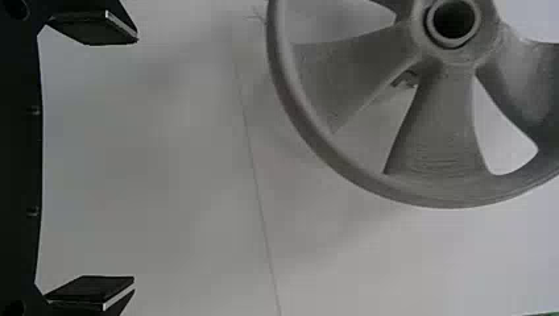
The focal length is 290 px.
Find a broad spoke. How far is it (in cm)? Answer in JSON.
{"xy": [435, 154], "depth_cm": 22.9}
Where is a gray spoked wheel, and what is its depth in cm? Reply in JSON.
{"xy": [448, 42], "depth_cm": 21.5}
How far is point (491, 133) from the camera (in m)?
0.318
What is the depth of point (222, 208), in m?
0.349
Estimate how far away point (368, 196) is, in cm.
33.0
